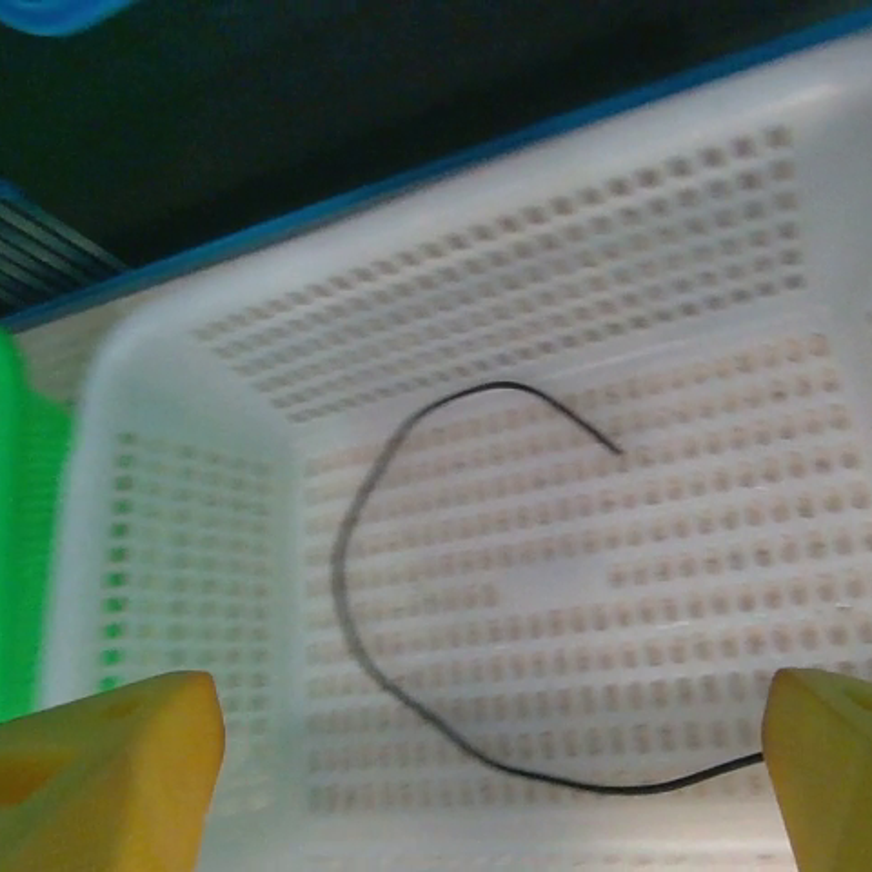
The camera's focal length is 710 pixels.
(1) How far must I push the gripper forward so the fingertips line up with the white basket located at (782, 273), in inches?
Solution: 8.3 inches
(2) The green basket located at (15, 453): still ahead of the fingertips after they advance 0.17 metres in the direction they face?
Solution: yes
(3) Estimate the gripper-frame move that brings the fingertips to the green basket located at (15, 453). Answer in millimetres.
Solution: 226 millimetres left, then 82 millimetres down, then 232 millimetres forward
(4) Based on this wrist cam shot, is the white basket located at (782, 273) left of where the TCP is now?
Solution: no
